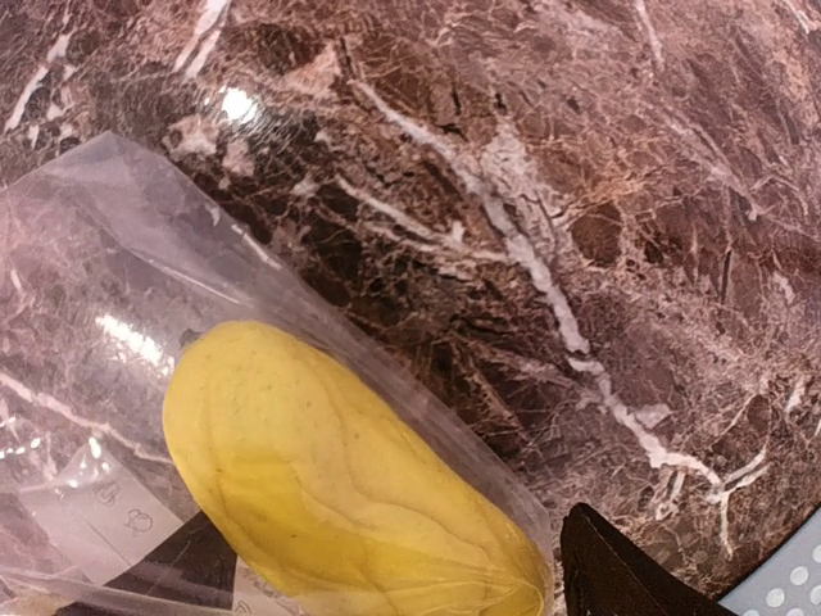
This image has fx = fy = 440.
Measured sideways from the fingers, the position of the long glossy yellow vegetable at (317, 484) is 1.5 cm left.
